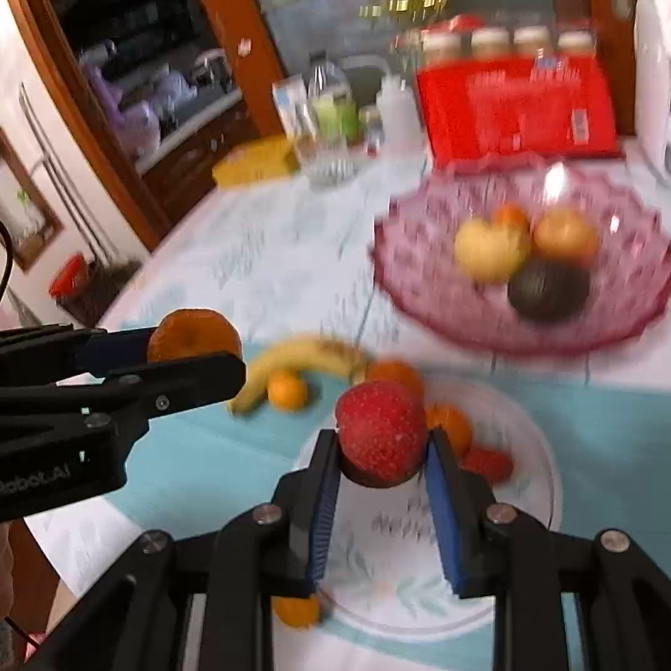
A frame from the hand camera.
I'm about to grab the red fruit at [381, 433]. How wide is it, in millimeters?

Best guess: 26mm.

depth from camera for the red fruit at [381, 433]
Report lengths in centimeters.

Maybe 10.5cm.

